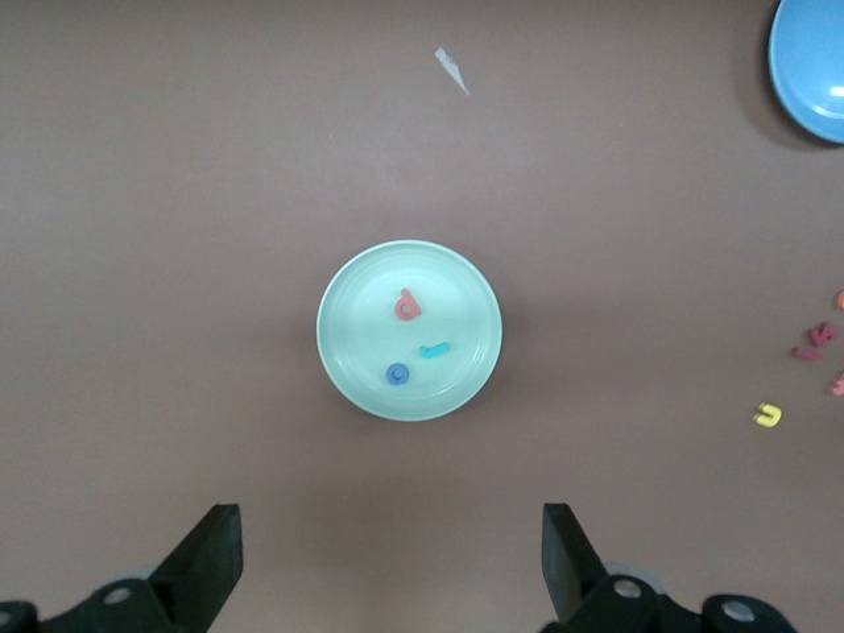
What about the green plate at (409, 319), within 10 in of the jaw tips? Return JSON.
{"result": false}
